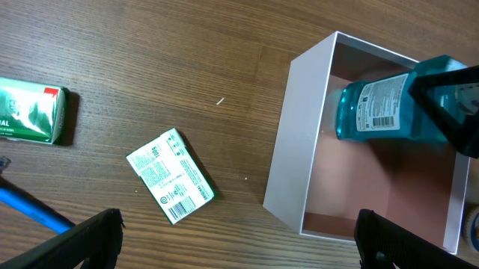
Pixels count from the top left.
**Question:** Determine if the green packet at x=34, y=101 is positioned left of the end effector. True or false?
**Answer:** true

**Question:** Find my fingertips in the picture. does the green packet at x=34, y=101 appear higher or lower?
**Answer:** higher

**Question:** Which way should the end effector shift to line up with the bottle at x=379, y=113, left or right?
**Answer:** right

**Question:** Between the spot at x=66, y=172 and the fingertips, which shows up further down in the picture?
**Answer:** the fingertips

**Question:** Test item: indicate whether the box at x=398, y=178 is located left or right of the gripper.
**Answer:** right

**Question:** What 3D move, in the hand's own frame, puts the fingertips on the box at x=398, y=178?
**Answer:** 223 mm right, 132 mm down and 207 mm forward

